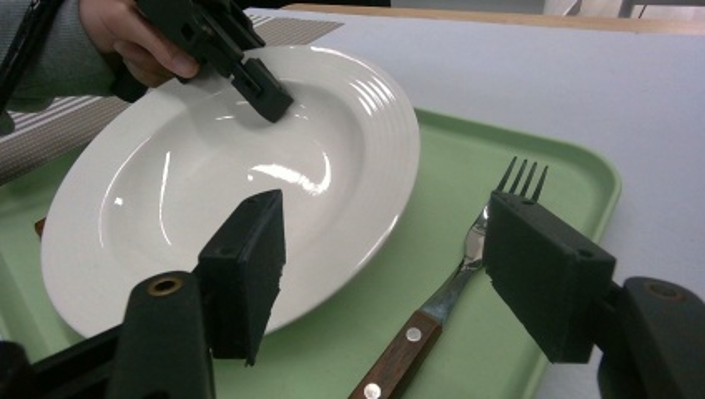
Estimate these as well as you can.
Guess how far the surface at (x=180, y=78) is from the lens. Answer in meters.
0.257

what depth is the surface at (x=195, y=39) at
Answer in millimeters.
220

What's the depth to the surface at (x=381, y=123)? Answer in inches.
8.0

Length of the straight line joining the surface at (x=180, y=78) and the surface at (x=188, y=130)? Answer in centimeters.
3.9

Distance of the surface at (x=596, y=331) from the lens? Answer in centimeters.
6.8

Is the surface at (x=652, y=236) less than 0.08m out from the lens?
No.

